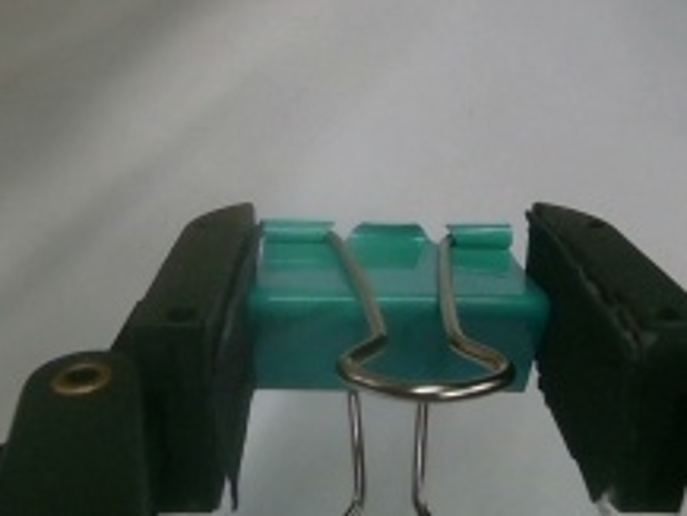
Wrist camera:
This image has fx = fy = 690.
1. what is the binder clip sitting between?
the two dark gripper jaws
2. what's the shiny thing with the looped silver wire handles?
a binder clip
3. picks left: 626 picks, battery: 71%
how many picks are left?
There are 626 picks left.
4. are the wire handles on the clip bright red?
no, they're silver
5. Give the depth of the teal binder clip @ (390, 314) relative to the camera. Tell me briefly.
Looks like 9 centimeters.
